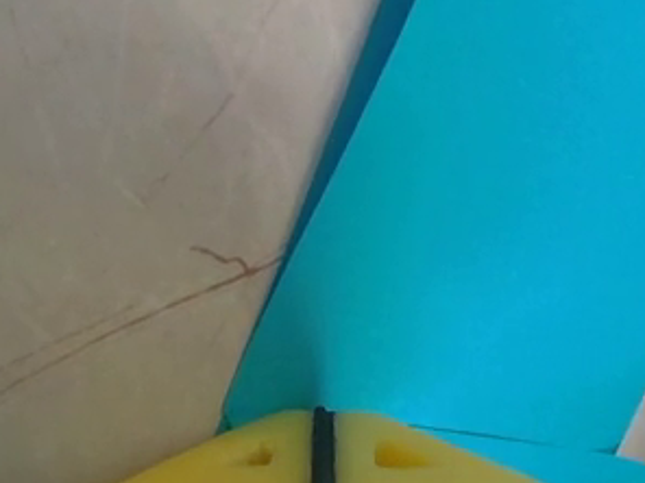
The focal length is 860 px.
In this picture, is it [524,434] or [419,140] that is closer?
[419,140]

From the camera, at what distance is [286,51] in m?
0.073

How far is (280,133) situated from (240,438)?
0.030 m

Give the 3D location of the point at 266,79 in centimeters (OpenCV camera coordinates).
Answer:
(-0.5, -1.4, 7.3)

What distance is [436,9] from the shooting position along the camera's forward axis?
8.3 centimetres

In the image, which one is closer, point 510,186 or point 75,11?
point 75,11

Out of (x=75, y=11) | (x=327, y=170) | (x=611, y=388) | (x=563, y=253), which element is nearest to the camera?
(x=75, y=11)

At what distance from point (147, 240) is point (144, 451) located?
0.85 inches

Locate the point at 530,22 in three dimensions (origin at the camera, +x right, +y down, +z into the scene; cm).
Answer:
(2.3, -2.4, 9.3)

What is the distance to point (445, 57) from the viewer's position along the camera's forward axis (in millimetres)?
86

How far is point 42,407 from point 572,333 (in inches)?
3.15

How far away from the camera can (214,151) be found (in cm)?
7.2

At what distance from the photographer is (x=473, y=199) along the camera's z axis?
9.8 cm

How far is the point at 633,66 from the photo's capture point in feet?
0.360

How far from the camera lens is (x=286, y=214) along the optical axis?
0.267 ft

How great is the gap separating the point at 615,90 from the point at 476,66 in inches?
1.14

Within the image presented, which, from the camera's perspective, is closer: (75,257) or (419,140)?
(75,257)

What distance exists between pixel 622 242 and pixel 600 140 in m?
0.021

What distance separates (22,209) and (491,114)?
5.3 cm

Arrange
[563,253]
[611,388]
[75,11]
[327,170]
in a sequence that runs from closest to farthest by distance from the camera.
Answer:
[75,11], [327,170], [563,253], [611,388]

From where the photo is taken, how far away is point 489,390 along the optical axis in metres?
0.116

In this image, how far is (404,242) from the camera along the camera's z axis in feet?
0.306

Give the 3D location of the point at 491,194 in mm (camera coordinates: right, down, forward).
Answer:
(20, -6, 100)
